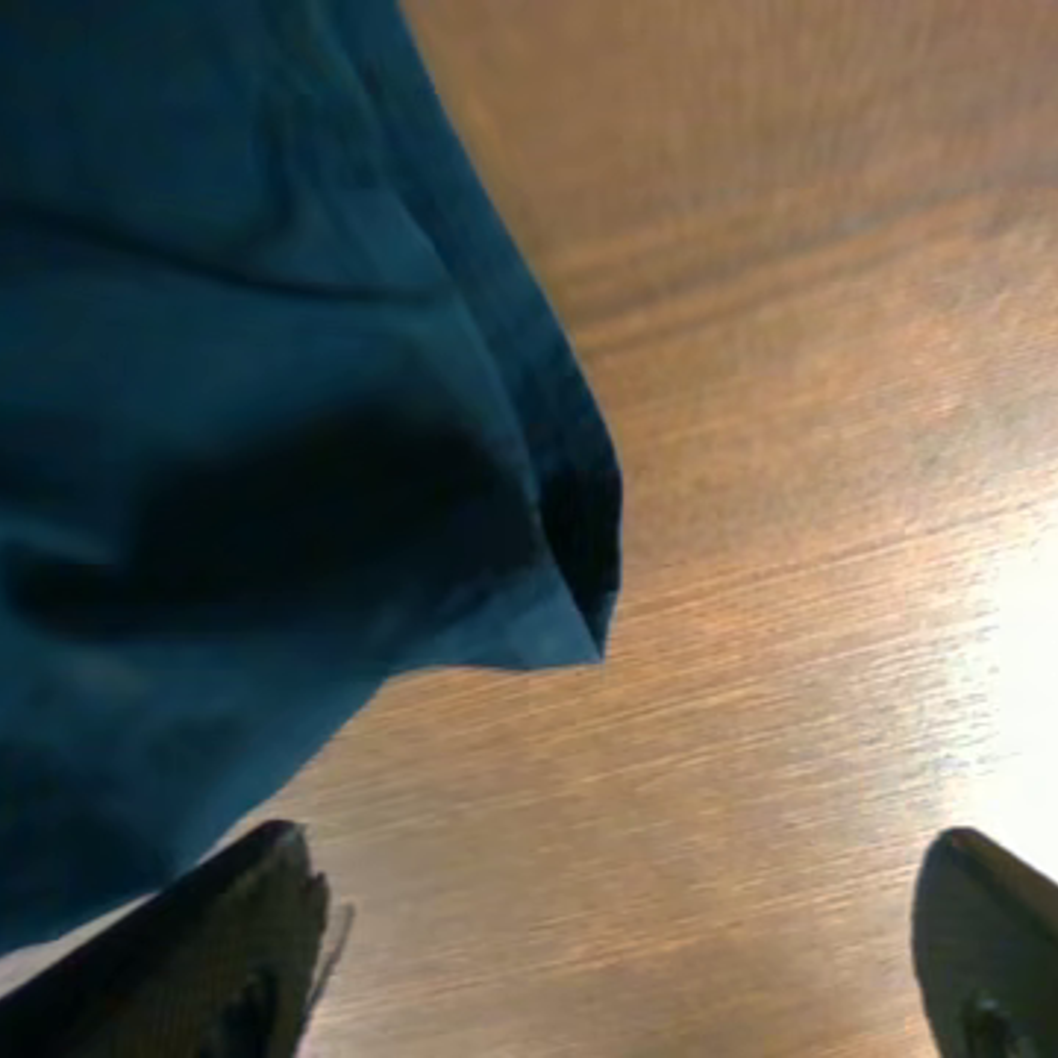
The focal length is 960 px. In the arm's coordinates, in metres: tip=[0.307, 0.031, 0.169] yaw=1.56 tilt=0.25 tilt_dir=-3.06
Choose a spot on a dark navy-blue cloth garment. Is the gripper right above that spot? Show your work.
Dark navy-blue cloth garment: at (148, 465)
Going straight down, the gripper lands at: (632, 539)
Error right in the image ~ -0.134 m
Error up in the image ~ 0.021 m
Image right, in the arm's axes = (cos(yaw), sin(yaw)) = (cos(1.56), sin(1.56)) = (0.011, 1.000)
Image up, in the arm's axes = (-sin(yaw), cos(yaw)) = (-1.000, 0.011)
Move = error right * image right + error up * image up = -0.134 * (0.011, 1.000) + 0.021 * (-1.000, 0.011) = (-0.022, -0.134) m
Goal = tip + move = (0.307, 0.031) + (-0.022, -0.134) = (0.285, -0.103) m
Length of the move = sqrt((-0.022)**2 + (-0.134)**2) = 0.136 m
Lined up (within 0.02 m)? 0.136 >= 0.02, so no
